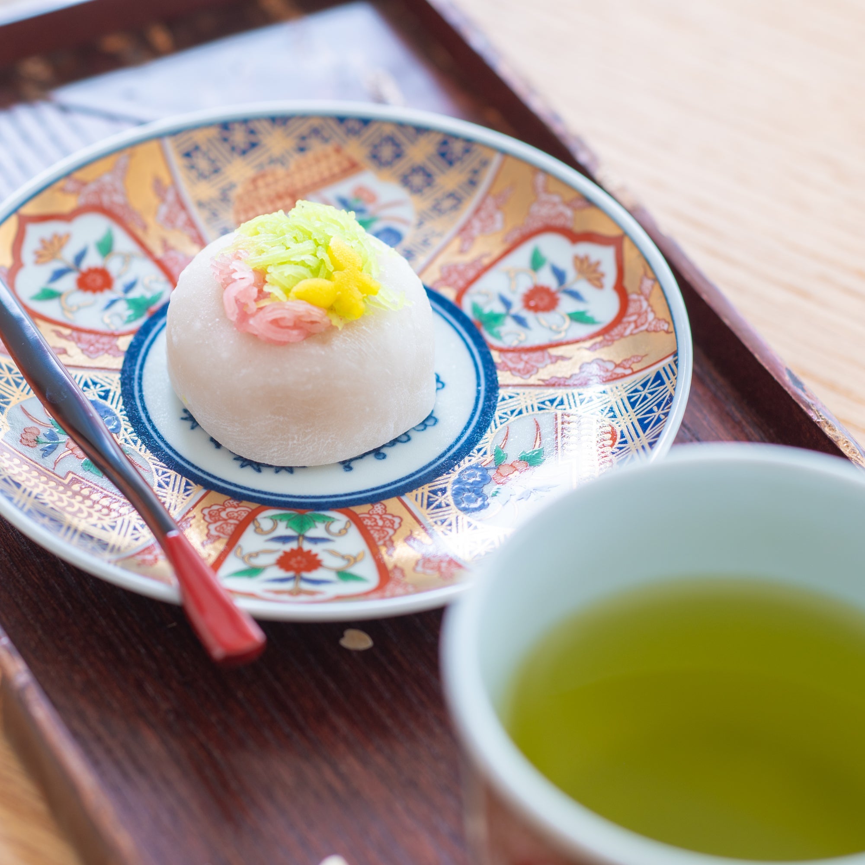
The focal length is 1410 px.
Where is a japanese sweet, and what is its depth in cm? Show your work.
Position in the image: (301, 339)
Opposite edges: (168, 305), (433, 375)
Size in the image = sqrt((433 - 168)^2 + (375 - 305)^2) = 274 px
True size: about 5.4 cm
Distance from the camera = focal length * true size / size in the image = 1410 * 5.4 / 274 = 27.8 cm
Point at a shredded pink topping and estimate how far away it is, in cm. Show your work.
Position in the image: (267, 315)
Opposite edges: (210, 265), (308, 335)
Size in the image = sqrt((308 - 210)^2 + (335 - 265)^2) = 120 px
True size: about 2.3 cm
Distance from the camera = focal length * true size / size in the image = 1410 * 2.3 / 120 = 27.0 cm
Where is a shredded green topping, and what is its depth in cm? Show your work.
Position in the image: (303, 244)
Opposite edges: (236, 245), (388, 247)
Size in the image = sqrt((388 - 236)^2 + (247 - 245)^2) = 152 px
True size: about 3.0 cm
Distance from the camera = focal length * true size / size in the image = 1410 * 3.0 / 152 = 27.8 cm
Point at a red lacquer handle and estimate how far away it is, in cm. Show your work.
Position in the image: (212, 607)
Opposite edges: (167, 533), (246, 661)
Size in the image = sqrt((246 - 167)^2 + (661 - 533)^2) = 150 px
True size: about 2.5 cm
Distance from the camera = focal length * true size / size in the image = 1410 * 2.5 / 150 = 23.5 cm
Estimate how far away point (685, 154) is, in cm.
36.8
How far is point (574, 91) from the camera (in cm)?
38.8
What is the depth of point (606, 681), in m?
0.217
